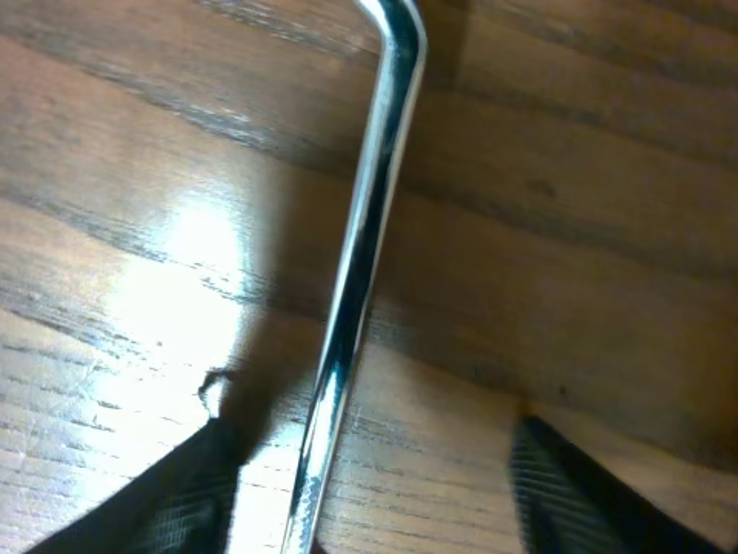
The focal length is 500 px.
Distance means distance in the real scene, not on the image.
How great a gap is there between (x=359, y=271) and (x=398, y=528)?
0.058 m

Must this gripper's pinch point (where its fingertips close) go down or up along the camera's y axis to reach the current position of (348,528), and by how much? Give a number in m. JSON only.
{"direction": "down", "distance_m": 0.019}

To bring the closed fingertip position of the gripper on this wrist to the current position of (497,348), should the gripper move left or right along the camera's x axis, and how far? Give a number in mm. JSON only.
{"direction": "right", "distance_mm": 23}

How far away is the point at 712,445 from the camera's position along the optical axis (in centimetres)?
9.6

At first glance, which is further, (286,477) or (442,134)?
(286,477)

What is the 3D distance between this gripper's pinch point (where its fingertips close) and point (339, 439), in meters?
0.007

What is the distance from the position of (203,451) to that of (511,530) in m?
0.067

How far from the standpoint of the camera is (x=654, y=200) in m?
0.079

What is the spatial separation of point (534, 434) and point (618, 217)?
0.130 feet

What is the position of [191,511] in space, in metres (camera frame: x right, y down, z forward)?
(-0.026, 0.035, 0.074)

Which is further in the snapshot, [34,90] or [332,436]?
[332,436]

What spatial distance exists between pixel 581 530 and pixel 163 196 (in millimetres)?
79

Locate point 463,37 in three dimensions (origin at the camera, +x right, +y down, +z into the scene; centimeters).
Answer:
(1.4, -3.5, 7.2)

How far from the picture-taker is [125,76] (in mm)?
74

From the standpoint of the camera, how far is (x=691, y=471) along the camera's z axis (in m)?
0.098

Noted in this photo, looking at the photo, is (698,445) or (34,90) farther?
(698,445)

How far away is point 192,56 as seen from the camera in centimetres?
7.3

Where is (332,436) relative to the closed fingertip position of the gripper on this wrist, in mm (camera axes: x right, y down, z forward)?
(-7, -4, 2)

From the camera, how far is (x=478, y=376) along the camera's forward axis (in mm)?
91

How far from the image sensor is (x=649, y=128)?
7.6cm

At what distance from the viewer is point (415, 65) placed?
0.240 feet

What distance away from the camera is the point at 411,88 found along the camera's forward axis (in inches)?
2.93

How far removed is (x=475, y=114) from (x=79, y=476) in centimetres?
10.3

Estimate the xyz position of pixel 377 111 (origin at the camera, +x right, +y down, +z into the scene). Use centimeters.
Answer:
(0.1, -2.5, 7.6)

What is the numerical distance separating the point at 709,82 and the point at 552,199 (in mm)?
28
